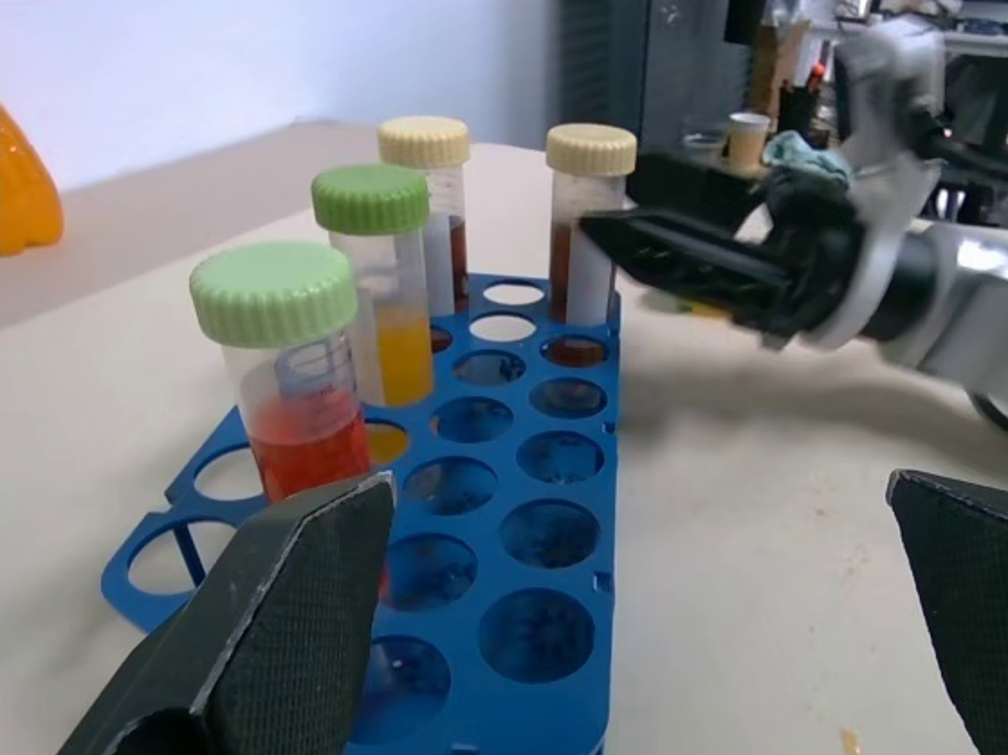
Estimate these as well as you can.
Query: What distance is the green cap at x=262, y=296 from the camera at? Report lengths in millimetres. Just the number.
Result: 146
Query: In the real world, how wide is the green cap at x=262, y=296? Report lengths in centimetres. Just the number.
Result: 3.3
